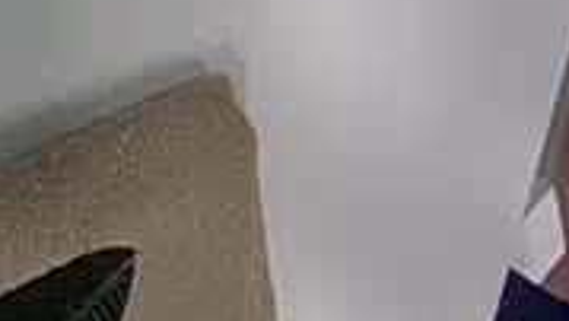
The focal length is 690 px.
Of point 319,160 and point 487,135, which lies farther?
point 487,135

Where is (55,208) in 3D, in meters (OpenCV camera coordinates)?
(-0.093, 0.018, 0.314)

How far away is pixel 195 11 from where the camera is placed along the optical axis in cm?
30.4

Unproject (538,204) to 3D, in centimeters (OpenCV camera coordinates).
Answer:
(87.4, 15.9, 230.0)

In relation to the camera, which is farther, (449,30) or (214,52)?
(449,30)

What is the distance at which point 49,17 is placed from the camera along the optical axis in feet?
0.88

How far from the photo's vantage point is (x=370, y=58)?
1.288ft

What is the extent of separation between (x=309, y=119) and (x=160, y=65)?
0.11 m

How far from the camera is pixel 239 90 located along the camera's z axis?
0.35 meters

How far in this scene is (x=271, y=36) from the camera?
1.107ft

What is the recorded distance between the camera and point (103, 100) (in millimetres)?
303

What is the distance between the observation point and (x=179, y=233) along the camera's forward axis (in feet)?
1.21

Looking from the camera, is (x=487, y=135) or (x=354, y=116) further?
(x=487, y=135)

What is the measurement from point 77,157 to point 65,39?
53mm

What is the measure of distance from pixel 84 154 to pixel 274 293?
0.19m

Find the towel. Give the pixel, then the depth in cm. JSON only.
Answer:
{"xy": [179, 185], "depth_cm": 34.9}

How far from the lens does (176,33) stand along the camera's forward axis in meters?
0.30

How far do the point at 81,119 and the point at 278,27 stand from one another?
0.10m
